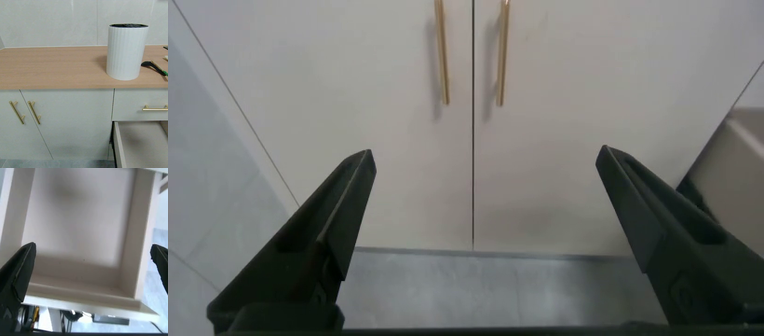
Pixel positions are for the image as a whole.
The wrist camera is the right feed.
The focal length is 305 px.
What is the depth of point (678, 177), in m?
0.572
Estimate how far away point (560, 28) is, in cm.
39.5
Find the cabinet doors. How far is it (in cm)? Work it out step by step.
Location: (569, 121)
Endpoints: (474, 127), (716, 127)
Size in pixels = 716 - 474 = 242 px
True size ≈ 40.0 cm
Distance from the camera = focal length · true size / size in pixels = 305 · 40.0 / 242 = 50.4 cm
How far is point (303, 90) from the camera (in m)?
0.473
